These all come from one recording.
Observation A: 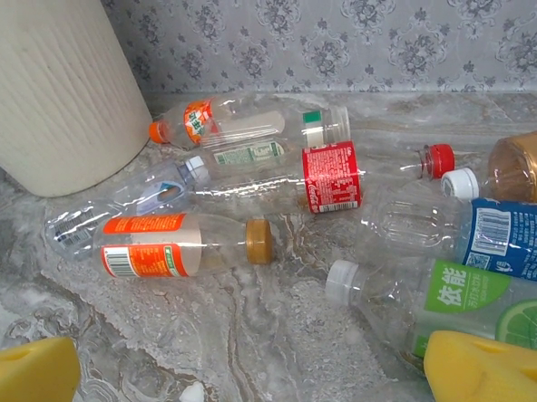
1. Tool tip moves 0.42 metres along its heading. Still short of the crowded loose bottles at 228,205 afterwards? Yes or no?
no
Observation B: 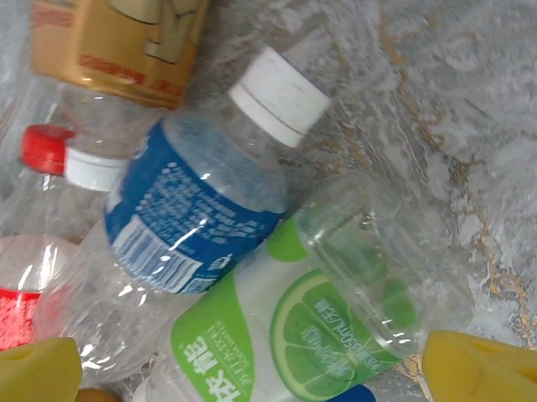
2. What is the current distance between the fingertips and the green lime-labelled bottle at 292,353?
0.023 metres
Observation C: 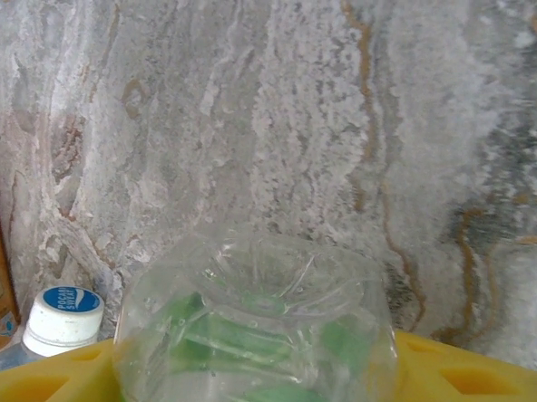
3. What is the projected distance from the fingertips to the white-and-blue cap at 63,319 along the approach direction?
0.048 metres
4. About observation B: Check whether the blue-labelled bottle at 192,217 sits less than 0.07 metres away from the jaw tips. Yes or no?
yes
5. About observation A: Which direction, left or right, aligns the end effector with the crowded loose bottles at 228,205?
left
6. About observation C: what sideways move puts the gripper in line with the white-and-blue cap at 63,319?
0.079 metres to the left
